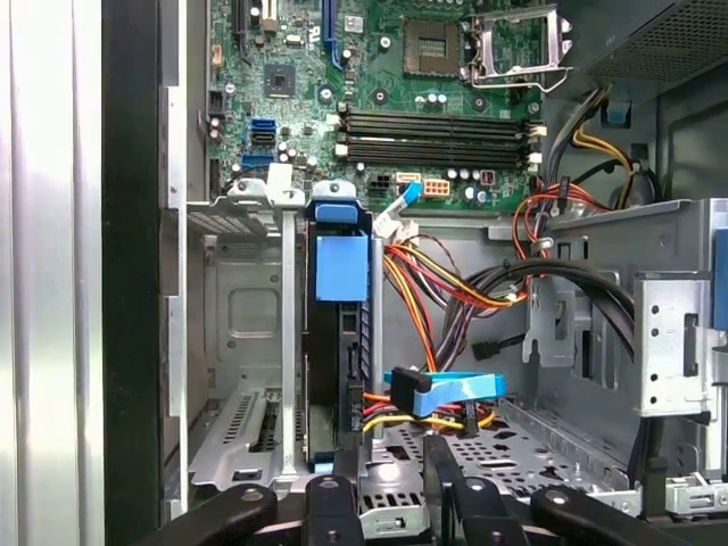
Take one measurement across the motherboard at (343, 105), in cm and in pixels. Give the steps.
Real size ≈ 24.0 cm
Edges: (208, 105), (540, 105)
Apparent size = 540 - 208 = 332 px
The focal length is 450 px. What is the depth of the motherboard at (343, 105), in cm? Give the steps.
Distance = focal length * real size / apparent size = 450 * 24.0 / 332 = 32.5 cm
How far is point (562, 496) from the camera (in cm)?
10.8
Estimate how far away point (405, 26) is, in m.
0.322
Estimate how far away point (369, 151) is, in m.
0.314
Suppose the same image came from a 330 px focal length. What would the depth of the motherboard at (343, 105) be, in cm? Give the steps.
Distance = focal length * real size / apparent size = 330 * 24.0 / 332 = 23.9 cm
